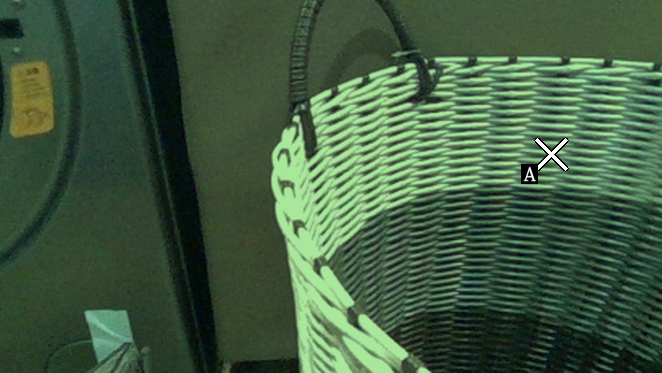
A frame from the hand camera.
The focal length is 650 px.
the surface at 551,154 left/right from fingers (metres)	right by 0.14
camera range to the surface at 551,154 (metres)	0.45
